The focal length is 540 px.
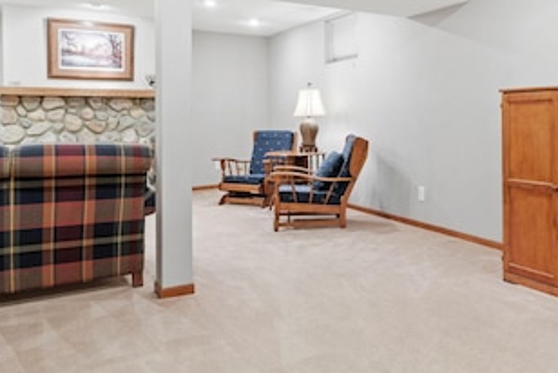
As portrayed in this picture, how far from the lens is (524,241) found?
3.35 meters

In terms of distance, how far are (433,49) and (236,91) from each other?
426 centimetres

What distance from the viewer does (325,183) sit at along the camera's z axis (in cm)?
548

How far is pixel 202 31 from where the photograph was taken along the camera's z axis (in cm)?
835

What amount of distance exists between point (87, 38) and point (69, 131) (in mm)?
1187

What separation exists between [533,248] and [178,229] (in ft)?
7.28

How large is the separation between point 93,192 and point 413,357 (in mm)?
2242

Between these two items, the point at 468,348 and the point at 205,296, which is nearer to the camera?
the point at 468,348

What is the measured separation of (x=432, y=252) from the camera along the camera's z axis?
432cm

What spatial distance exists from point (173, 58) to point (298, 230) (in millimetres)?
2407

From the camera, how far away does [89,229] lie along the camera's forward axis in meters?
3.74

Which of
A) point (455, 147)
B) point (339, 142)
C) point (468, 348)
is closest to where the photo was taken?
point (468, 348)

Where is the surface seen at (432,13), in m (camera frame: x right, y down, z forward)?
(1.46, -1.65, 4.89)

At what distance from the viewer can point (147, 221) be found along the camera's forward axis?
6.19 metres

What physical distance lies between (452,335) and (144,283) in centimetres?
212

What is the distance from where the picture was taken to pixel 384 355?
2526mm

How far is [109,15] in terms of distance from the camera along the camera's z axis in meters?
7.40

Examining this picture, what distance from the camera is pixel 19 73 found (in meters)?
7.10

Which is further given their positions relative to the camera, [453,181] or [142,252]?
[453,181]

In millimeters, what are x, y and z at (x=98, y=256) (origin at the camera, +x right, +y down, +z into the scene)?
(-1079, 413, 3795)

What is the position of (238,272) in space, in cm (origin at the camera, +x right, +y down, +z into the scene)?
(-25, 59, 404)

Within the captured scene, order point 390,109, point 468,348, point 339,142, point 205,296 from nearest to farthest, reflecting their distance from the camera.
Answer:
point 468,348
point 205,296
point 390,109
point 339,142

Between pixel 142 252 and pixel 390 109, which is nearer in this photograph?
pixel 142 252
